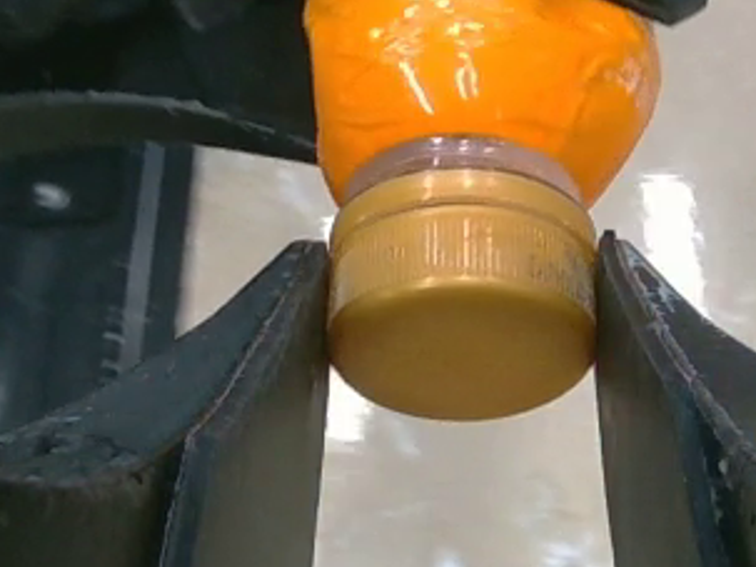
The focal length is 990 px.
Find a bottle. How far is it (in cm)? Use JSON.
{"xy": [485, 91], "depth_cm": 14.4}
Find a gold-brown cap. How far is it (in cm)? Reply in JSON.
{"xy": [462, 266], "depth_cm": 12.6}
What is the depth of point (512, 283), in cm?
12.6
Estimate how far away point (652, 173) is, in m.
0.532
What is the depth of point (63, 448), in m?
0.071
